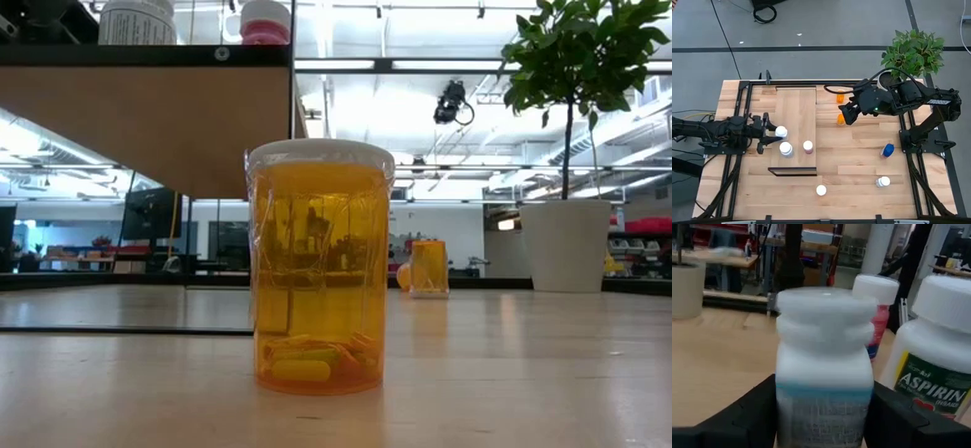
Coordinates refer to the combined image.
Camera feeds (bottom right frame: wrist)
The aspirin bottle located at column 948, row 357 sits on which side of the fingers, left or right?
right
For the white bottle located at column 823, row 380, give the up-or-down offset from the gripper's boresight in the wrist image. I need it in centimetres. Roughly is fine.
2 cm up
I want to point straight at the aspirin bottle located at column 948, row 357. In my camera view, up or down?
up
